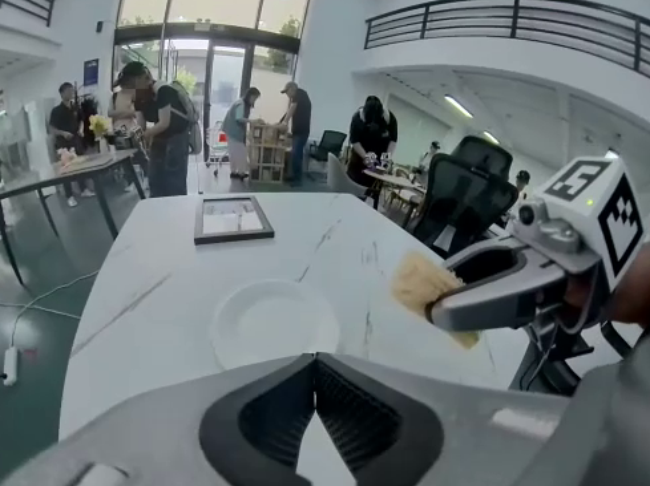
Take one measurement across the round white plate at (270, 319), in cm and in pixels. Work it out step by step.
Real size ≈ 15.8 cm
Edge pixels: (210, 330), (331, 310)
Size in the image = √((331 - 210)² + (330 - 310)²) = 123 px
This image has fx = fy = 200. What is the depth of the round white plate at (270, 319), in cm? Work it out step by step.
Distance = focal length × real size / size in the image = 200 × 15.8 / 123 = 25.7 cm
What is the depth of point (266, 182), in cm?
316.1
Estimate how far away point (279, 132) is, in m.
2.796
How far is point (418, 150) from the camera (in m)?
4.468
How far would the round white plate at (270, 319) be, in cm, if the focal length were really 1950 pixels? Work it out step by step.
Distance = focal length × real size / size in the image = 1950 × 15.8 / 123 = 250.5 cm
